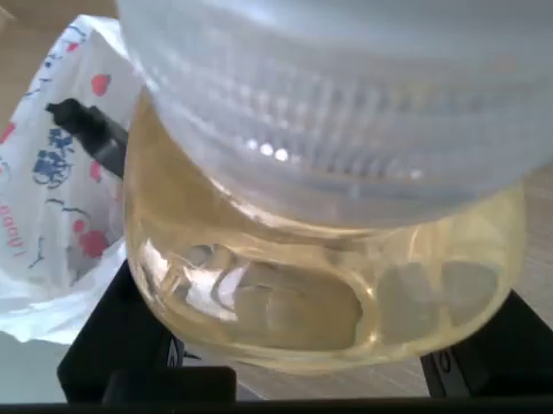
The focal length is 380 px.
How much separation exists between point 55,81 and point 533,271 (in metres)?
0.514

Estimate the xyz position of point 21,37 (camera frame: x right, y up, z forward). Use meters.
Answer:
(-0.485, 0.323, 0.676)

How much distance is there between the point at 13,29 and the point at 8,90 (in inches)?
6.32

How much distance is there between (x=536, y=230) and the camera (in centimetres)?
33.2

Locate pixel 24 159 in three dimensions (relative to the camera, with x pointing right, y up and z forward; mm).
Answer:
(-281, 53, 400)

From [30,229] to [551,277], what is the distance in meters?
0.525

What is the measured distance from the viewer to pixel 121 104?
447 millimetres

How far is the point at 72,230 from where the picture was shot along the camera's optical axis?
1.479 feet

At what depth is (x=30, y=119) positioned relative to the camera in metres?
0.398

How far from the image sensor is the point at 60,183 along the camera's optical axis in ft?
1.459

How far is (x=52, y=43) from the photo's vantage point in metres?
0.641

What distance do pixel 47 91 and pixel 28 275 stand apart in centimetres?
21.2

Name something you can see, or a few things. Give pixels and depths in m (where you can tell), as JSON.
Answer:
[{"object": "bag", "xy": [27, 242], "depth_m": 0.420}, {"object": "bottle", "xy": [332, 230]}]

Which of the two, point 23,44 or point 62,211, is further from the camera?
point 23,44

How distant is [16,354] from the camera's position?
117.9cm

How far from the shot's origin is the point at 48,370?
112.9 centimetres

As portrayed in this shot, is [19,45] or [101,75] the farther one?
[19,45]
